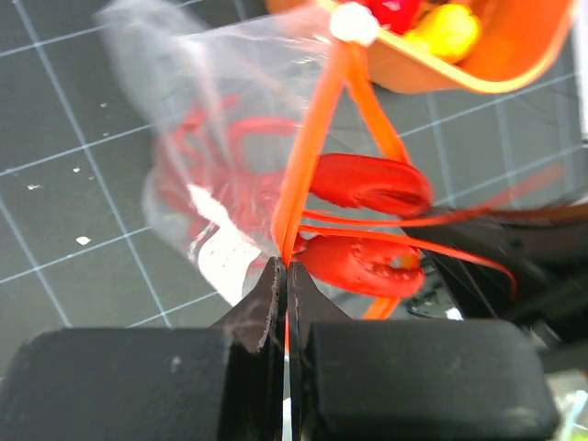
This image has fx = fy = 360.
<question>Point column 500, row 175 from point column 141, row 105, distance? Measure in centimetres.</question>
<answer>49.5 centimetres.</answer>
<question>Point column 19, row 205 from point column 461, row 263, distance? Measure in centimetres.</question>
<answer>44.1 centimetres.</answer>
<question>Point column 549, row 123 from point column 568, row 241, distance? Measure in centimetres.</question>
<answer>50.8 centimetres.</answer>
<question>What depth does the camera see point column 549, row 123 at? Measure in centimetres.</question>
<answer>53.1 centimetres.</answer>
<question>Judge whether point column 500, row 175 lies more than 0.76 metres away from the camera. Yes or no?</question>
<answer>No.</answer>
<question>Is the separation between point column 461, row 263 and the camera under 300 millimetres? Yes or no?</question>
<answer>Yes.</answer>
